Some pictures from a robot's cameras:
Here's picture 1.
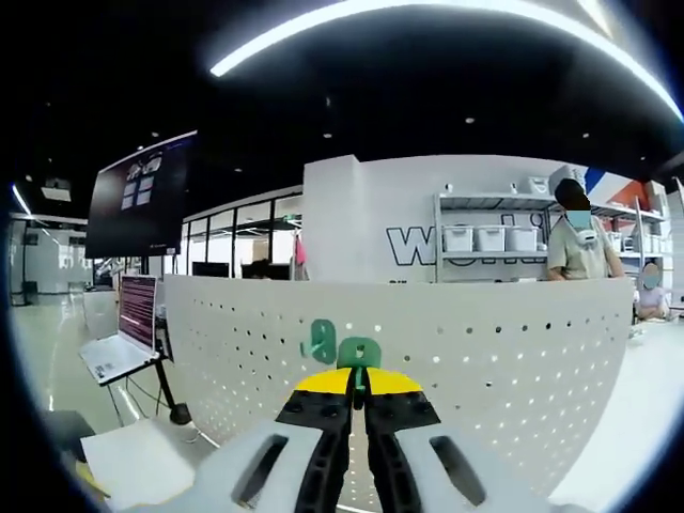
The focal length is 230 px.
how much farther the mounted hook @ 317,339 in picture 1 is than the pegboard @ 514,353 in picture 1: 0.06 meters
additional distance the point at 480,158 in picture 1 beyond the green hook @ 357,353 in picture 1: 2.20 meters
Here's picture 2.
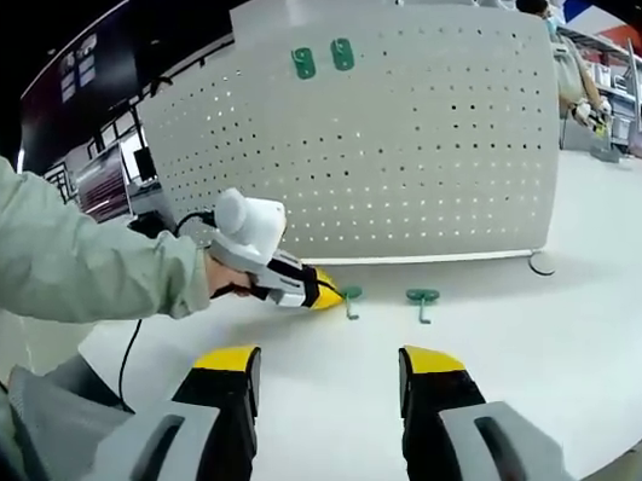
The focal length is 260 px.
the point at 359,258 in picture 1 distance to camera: 2.68 meters
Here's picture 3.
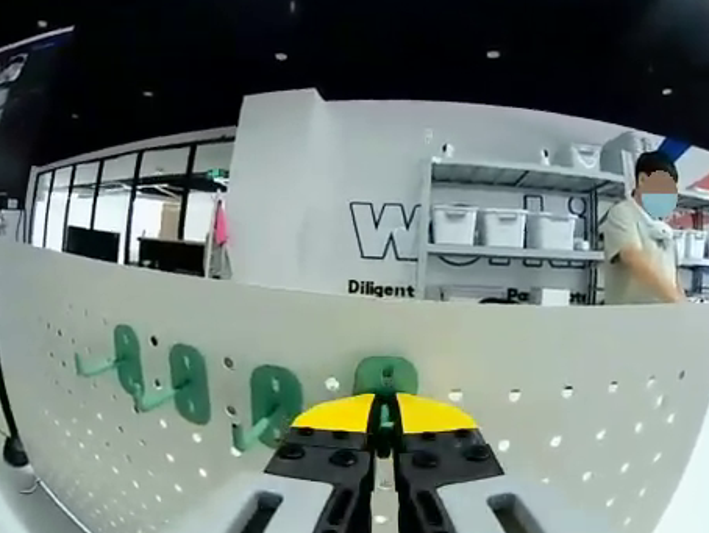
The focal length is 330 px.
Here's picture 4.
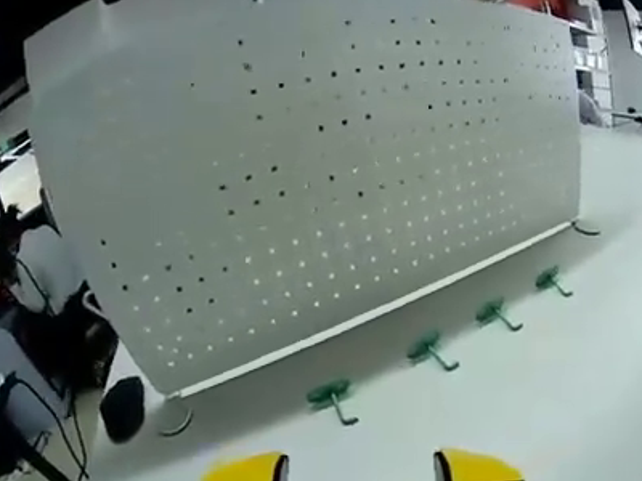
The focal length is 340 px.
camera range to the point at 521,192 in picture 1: 1.97 meters
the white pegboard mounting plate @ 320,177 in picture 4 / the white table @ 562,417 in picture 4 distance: 0.31 meters
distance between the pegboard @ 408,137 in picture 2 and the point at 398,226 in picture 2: 0.13 meters
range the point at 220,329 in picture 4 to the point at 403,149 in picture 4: 0.27 meters
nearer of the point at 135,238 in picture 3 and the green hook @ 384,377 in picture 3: the green hook @ 384,377 in picture 3
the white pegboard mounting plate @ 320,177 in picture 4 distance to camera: 0.33 meters
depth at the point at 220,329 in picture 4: 0.34 meters
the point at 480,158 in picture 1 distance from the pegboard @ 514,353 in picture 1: 2.96 meters
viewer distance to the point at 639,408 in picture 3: 0.11 meters
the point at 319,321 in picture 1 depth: 0.20 meters
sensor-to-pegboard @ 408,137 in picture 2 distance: 0.29 meters
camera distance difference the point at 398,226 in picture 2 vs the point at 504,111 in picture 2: 0.13 meters
